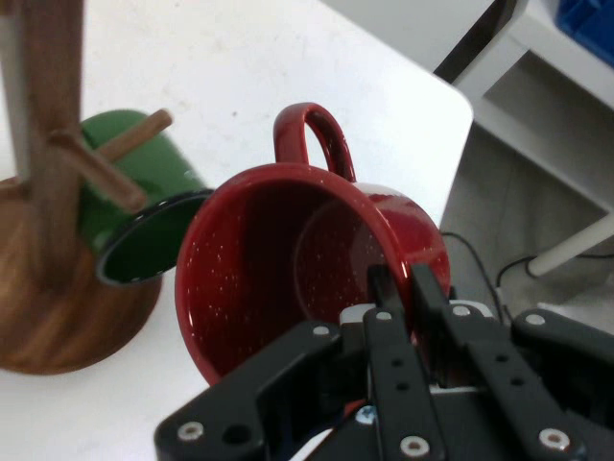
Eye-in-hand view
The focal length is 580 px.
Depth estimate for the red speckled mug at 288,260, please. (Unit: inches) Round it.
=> Approx. 11in.
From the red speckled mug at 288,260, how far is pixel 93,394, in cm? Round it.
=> Approx. 19cm.
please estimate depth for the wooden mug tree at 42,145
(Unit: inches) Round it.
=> Approx. 10in.
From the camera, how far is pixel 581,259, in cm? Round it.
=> Approx. 143cm.
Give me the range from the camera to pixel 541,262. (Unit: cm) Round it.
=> Approx. 130cm.
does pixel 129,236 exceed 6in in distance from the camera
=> Yes.
